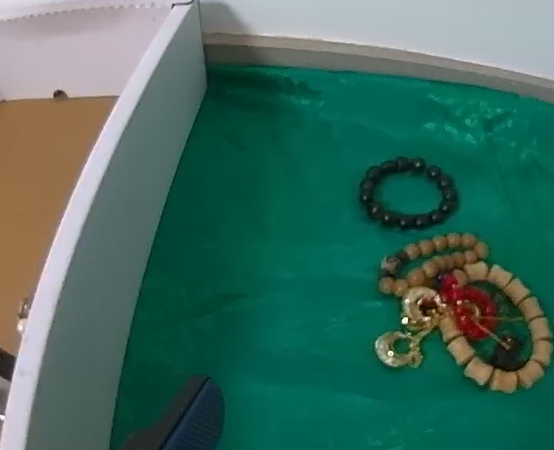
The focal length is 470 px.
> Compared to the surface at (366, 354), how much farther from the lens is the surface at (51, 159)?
About 0.108 m
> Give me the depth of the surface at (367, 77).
About 0.395 m
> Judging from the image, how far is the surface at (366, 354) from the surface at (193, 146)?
About 0.221 m
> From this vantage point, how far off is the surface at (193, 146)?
About 0.391 m
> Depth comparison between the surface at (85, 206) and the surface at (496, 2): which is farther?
The surface at (496, 2)
